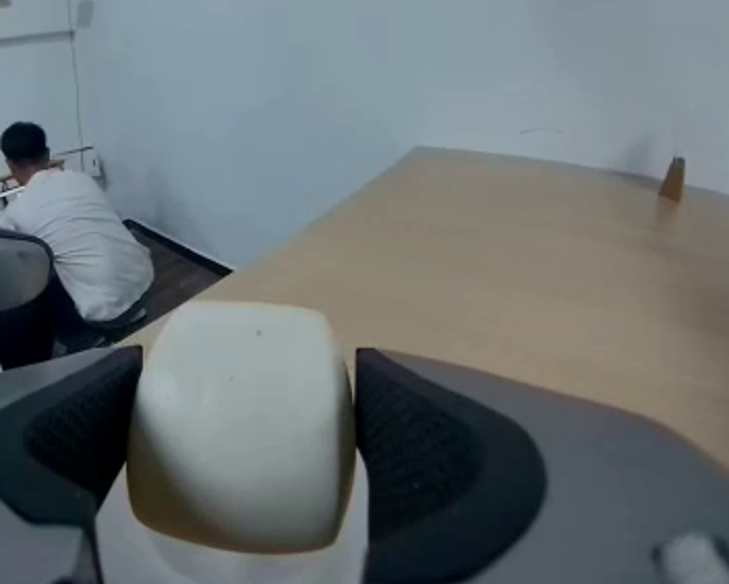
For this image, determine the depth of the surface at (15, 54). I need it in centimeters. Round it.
61 centimeters.

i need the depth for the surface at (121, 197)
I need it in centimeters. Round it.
150 centimeters.

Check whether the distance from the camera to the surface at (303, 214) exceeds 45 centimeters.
Yes.

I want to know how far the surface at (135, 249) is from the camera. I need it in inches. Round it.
34 inches.

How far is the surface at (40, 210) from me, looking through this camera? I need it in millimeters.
596 millimeters.

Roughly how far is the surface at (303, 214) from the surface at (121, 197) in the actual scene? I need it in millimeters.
1442 millimeters.

